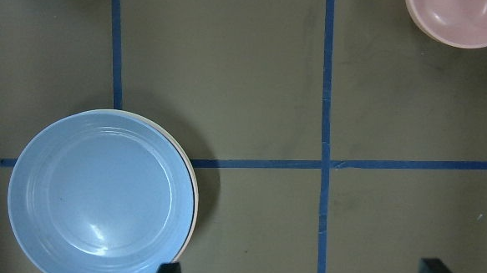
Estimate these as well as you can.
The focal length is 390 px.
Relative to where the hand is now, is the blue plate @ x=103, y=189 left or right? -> Left
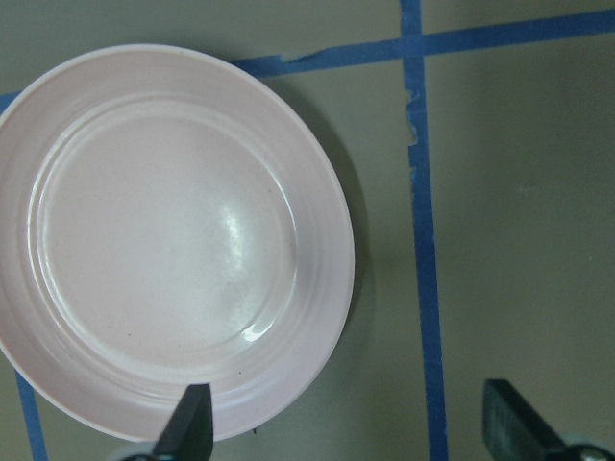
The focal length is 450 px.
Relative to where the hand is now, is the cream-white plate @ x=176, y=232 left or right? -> Left
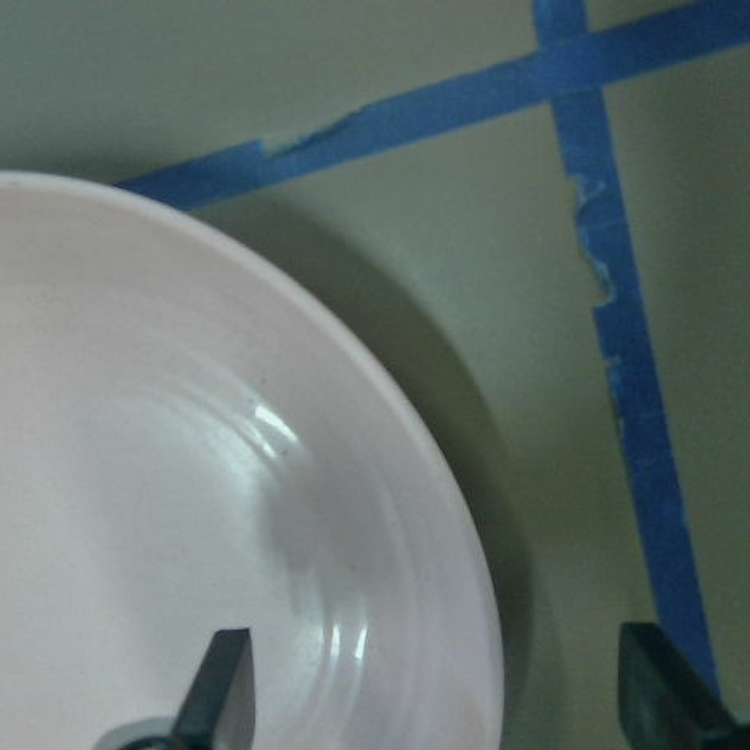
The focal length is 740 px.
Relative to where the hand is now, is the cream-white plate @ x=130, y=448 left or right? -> Left
